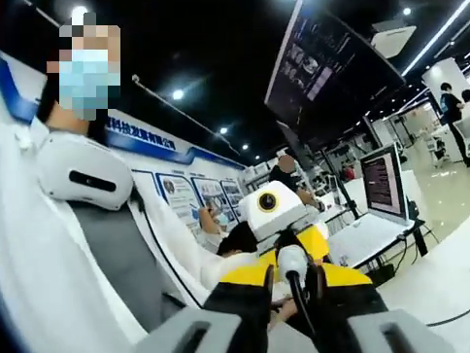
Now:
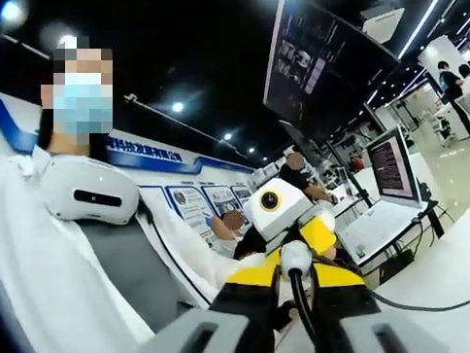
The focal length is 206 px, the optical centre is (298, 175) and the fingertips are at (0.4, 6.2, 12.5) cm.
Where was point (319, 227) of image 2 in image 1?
[316, 234]
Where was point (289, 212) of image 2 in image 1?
[285, 215]
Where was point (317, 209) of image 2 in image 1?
[314, 217]
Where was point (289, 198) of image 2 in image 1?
[287, 202]
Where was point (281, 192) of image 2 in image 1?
[279, 194]
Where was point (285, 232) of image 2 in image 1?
[277, 235]
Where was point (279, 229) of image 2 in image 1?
[272, 230]
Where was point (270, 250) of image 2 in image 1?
[262, 250]
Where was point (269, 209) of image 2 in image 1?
[266, 210]
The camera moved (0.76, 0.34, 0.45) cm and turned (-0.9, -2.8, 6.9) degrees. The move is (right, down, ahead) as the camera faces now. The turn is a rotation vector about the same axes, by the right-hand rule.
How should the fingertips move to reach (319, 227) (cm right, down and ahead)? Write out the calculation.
In image 1: (316, 234)
Lens distortion: too large to triangulate
Estimated depth ~ 15.9 cm
Right of the camera = (x - centre x) * depth / focal length = (319 - 298) * 15.9 / 206 = 1.6 cm
Down from the camera = (y - centre y) * depth / focal length = (227 - 175) * 15.9 / 206 = 4.0 cm
From the fingertips = (right, down, depth) - fingertips = (1.6, 4.0, 15.9) - (0.4, 6.2, 12.5) = (1.2, -2.2, 3.4) cm
If I closed now, would that point be between the fingertips? no
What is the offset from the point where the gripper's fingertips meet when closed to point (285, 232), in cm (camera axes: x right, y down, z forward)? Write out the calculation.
In image 1: (277, 235)
Lens distortion: small
Corrected for the turn = (277, 235) rotated by (0.9, 2.8, -6.9) degrees = (294, 233)
Shift in x = 294 - 285 = 9 px, too small to triangulate
Estimated depth ~ 24.8 cm
Right of the camera ~ -1.6 cm
Down from the camera ~ 7.2 cm
From the fingertips = (right, down, depth) - fingertips = (-1.6, 7.2, 24.8) - (0.4, 6.2, 12.5) = (-2.0, 1.0, 12.3) cm
If I closed now, would that point be between the fingertips? no
